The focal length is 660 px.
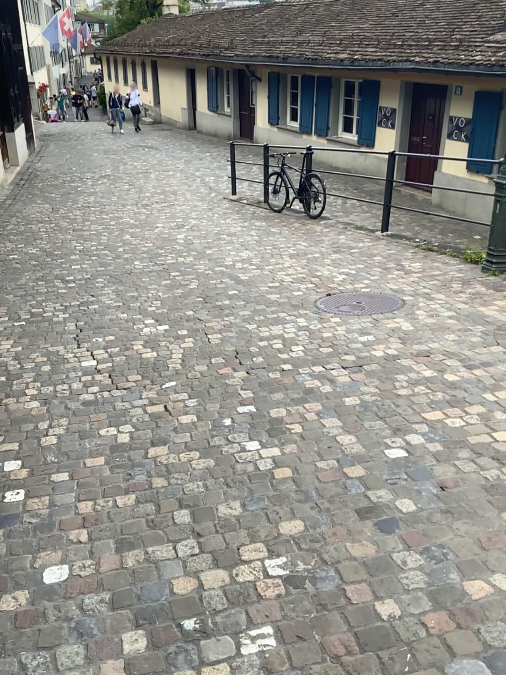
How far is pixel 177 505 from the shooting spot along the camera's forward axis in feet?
8.97

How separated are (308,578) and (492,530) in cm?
72

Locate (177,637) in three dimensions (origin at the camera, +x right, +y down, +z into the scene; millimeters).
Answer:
(-230, 908, 2008)

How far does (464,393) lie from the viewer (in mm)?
3656

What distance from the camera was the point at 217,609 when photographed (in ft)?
6.94

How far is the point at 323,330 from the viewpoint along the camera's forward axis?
4813mm

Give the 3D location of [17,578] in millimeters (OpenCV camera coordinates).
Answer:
(-826, 843, 2321)

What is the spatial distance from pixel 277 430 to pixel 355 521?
2.90ft

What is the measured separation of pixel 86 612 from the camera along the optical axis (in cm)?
213

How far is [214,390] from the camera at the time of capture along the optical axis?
3.89 metres

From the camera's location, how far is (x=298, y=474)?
2.93 meters

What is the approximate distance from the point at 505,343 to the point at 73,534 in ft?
10.0

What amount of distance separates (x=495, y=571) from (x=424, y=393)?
5.14 ft

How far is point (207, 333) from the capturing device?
481 cm

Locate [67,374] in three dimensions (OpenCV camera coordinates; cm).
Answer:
(-117, 23, 418)

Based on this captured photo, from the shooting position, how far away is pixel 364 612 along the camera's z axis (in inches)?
81.5
